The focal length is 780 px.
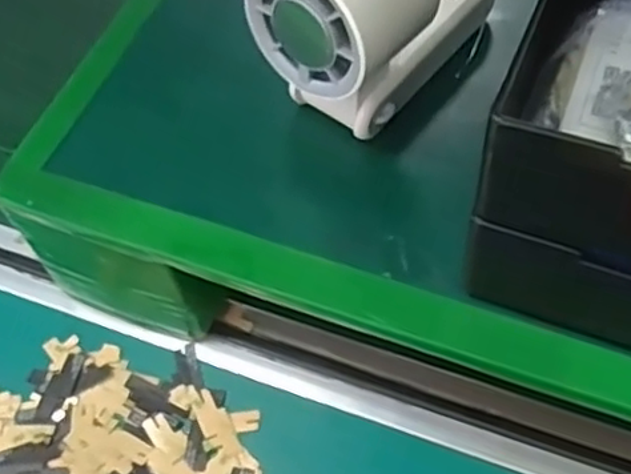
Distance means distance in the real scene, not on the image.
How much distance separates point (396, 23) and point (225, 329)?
0.20 meters

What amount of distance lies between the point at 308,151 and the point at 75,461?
0.20 m

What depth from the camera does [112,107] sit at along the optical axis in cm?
39.4

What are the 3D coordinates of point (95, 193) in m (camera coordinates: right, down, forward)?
(-0.102, -0.020, 0.362)

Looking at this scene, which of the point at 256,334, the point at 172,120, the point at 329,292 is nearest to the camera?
the point at 329,292

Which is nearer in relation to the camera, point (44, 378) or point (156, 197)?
point (156, 197)

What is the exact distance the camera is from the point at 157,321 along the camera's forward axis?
17.17 inches

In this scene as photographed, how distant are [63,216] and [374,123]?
149mm

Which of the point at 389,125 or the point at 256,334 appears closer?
the point at 389,125

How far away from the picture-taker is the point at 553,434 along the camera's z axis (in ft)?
1.30

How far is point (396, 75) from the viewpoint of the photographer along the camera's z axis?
35.9 centimetres

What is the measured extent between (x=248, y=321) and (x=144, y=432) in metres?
0.08

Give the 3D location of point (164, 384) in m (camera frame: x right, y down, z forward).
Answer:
(-0.082, 0.080, 0.422)

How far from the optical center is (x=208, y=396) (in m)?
0.42

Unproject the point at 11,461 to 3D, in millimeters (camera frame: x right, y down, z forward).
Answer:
(-157, 116, 399)

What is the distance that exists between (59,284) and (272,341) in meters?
0.13

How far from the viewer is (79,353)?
1.440 feet

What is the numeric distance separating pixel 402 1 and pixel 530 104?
0.07 m

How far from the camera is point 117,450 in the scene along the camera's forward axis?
402 mm

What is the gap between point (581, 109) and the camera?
0.928 feet

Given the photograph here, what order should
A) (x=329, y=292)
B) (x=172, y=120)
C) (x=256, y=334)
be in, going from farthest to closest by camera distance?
(x=256, y=334) → (x=172, y=120) → (x=329, y=292)

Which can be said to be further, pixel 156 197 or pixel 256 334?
pixel 256 334

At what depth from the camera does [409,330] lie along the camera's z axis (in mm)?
361
